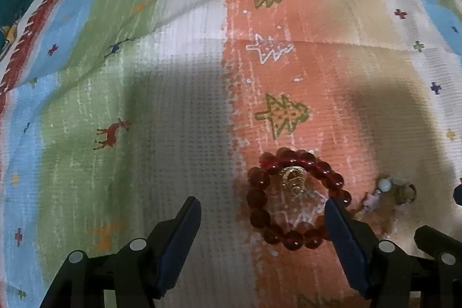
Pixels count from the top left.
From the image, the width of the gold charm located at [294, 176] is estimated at 17 mm.
